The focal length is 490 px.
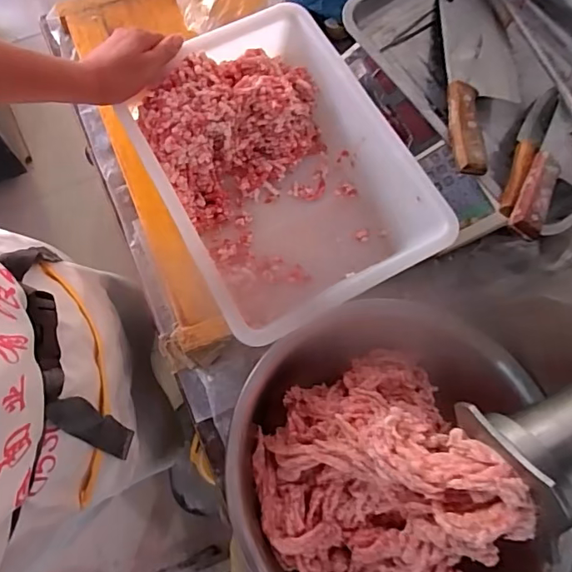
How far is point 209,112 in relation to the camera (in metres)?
0.567

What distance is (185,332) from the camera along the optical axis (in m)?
0.613

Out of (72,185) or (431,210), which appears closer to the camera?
(431,210)

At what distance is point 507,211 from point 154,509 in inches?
50.06

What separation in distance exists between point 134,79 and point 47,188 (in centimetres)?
118.2

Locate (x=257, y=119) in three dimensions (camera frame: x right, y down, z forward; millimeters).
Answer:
(-42, -223, 640)

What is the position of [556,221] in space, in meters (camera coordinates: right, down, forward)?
(0.303, -0.078, 0.629)

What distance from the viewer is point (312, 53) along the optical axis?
647 mm

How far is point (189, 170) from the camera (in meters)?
0.582

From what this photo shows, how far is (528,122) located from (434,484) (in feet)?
1.566

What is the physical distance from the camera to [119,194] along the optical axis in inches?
26.63

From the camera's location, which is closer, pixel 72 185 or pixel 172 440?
pixel 172 440

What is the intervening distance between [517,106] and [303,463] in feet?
1.744

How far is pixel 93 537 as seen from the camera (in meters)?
1.376

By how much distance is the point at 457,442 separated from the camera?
44.8 cm

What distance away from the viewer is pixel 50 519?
40.7 cm

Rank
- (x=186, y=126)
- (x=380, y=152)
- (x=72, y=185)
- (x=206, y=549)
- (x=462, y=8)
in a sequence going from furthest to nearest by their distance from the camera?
(x=72, y=185)
(x=206, y=549)
(x=462, y=8)
(x=380, y=152)
(x=186, y=126)

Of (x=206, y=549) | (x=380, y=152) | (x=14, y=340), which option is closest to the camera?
(x=14, y=340)

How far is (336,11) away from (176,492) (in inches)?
39.32

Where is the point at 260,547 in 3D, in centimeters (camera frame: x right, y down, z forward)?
(-3.4, 27.6, 54.9)

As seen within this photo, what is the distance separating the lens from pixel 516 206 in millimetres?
572

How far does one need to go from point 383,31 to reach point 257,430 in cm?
56.4

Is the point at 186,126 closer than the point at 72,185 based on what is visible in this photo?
Yes
